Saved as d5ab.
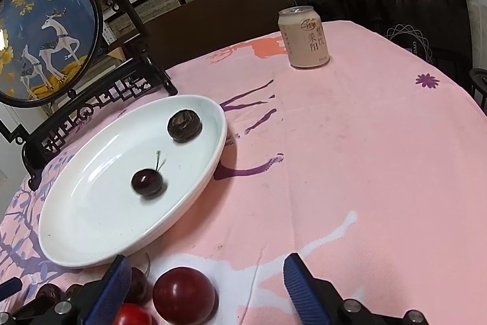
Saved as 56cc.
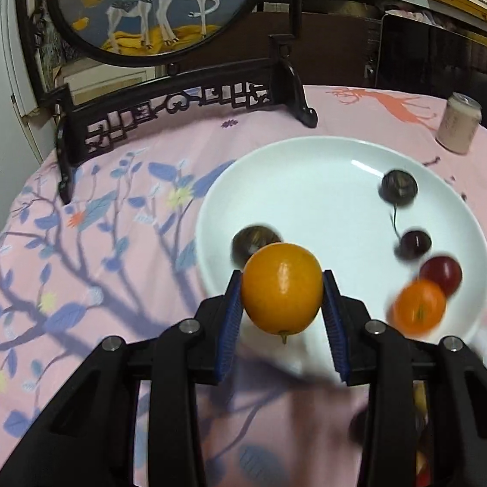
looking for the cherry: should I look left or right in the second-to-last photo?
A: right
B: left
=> B
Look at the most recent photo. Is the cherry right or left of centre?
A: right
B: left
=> A
